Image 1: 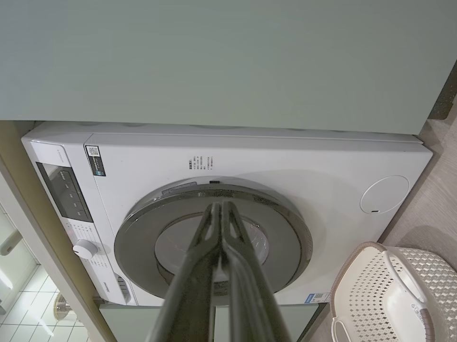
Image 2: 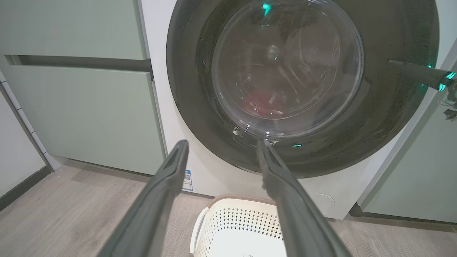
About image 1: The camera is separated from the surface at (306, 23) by 0.342 m.
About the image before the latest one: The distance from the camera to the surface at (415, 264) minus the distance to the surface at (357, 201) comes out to -0.106 m.
